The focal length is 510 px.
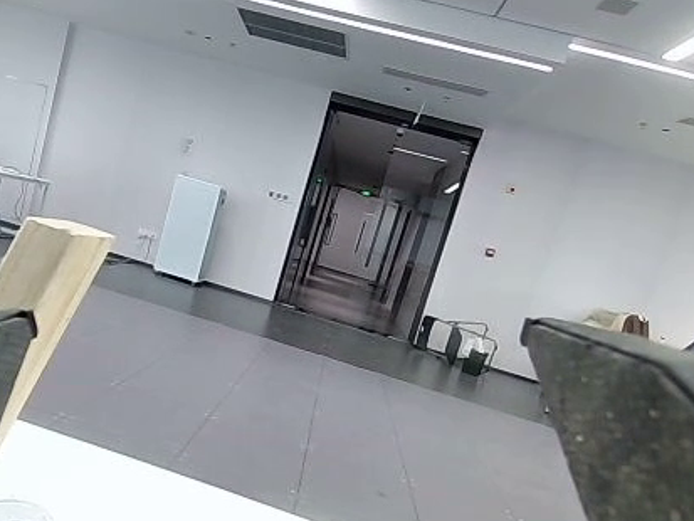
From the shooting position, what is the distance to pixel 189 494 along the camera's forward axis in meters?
0.414

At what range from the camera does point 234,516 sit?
406 mm

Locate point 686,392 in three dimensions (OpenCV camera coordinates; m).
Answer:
(0.038, 0.015, 0.063)

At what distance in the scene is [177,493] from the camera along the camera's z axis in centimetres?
41.1

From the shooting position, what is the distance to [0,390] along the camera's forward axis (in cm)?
7.6

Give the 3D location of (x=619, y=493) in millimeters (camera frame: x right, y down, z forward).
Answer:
(36, 31, 72)

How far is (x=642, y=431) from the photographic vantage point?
0.223 feet

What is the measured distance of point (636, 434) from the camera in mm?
69

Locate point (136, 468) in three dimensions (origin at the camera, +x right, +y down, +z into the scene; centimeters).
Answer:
(-18.7, 18.5, 42.7)

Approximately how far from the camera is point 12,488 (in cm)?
34.6

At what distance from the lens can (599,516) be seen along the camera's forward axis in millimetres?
76

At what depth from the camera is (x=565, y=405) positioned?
85mm
